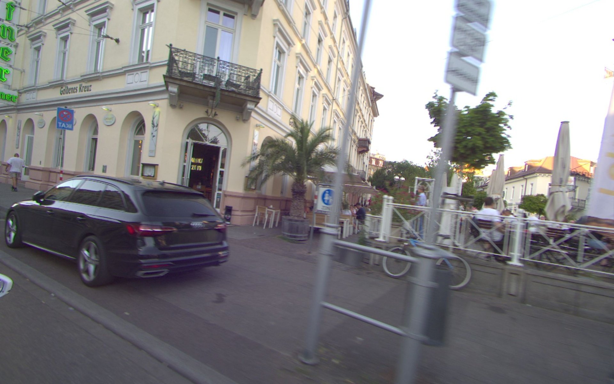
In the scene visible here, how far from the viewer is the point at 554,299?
5.24m

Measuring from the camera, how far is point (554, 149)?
1055 centimetres

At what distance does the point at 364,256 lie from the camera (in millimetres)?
7523

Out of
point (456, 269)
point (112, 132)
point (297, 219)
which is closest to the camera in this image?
point (456, 269)

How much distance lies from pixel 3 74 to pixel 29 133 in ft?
11.0

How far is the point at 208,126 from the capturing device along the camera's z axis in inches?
500

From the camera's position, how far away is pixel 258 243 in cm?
866

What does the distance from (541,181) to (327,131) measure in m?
47.8

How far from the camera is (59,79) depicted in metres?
16.4

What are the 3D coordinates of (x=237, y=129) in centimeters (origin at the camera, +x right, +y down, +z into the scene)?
(-272, -262, 1207)

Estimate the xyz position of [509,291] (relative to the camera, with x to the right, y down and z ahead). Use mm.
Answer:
(3544, 1531, 5557)

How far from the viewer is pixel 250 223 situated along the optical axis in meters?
13.0

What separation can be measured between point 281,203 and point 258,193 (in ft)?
8.63

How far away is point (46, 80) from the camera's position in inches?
665

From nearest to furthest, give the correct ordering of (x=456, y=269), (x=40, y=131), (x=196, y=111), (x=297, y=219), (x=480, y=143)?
(x=456, y=269) < (x=480, y=143) < (x=297, y=219) < (x=196, y=111) < (x=40, y=131)

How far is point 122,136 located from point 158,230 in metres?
10.9

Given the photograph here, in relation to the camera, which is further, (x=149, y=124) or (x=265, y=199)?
(x=265, y=199)

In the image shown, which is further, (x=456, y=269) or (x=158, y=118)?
(x=158, y=118)

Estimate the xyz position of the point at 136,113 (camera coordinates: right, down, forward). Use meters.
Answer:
(-6.77, -3.31, 12.40)

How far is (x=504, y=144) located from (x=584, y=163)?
55.1 m

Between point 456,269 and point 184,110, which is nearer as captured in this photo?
point 456,269

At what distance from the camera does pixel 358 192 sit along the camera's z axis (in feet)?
86.0

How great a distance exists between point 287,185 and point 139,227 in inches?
554
